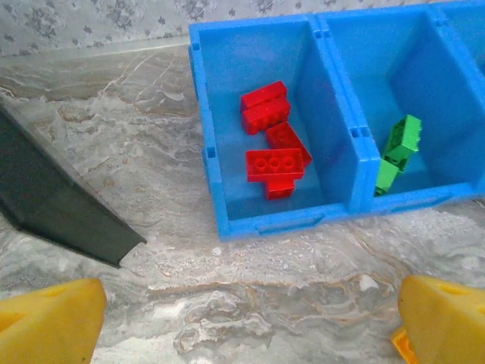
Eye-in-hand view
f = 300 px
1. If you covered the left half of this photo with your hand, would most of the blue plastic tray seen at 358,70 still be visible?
yes
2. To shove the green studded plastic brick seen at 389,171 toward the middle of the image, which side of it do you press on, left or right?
right
